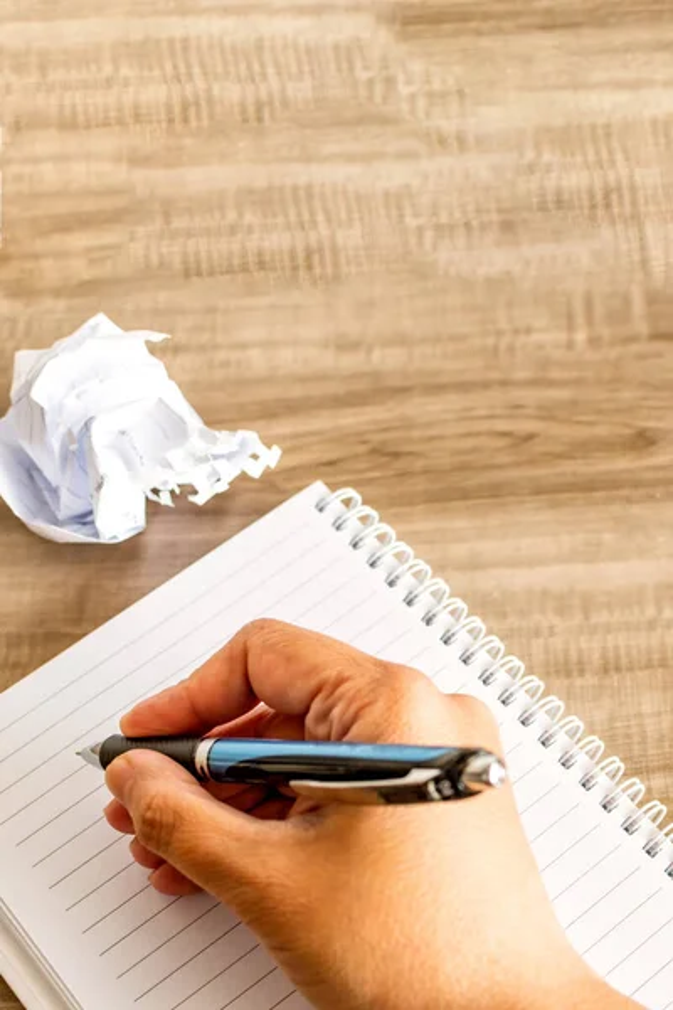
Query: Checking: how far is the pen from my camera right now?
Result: 659 mm.
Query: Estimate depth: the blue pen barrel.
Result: 663 mm.
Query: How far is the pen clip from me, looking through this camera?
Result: 638 mm.
